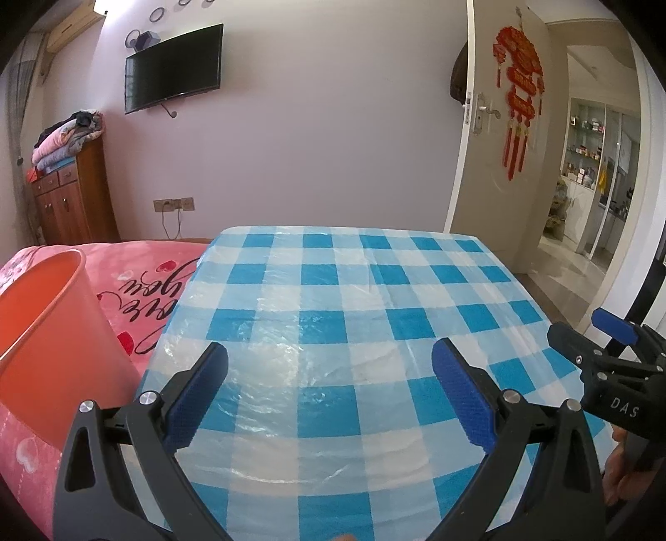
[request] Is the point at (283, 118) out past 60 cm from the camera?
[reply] yes
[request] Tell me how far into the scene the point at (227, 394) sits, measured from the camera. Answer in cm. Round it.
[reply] ~22 cm
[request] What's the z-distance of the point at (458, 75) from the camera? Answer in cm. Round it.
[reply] ~93 cm
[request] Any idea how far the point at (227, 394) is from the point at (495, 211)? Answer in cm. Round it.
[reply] ~146 cm
